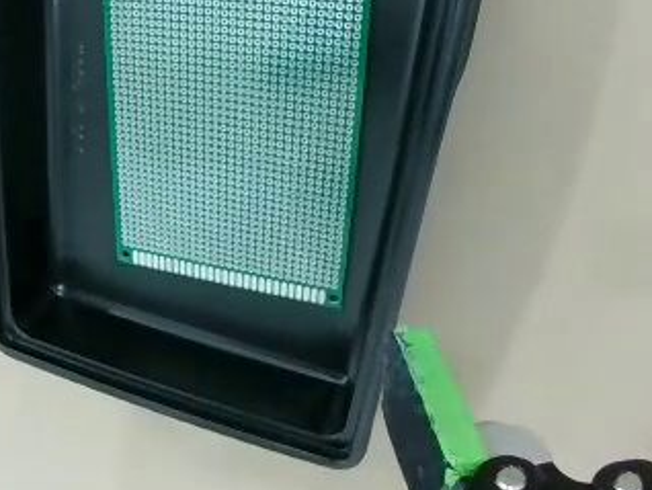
How much further from the camera does the spot at pixel (577, 456) appear to be than the BCB at (240, 99)?
Answer:
1.6 inches
How far away from the viewer does the spot at pixel (314, 425) sit?
Answer:
9.4 inches
What's the distance from my viewpoint to the spot at pixel (277, 333)?
Answer:
9.8 inches
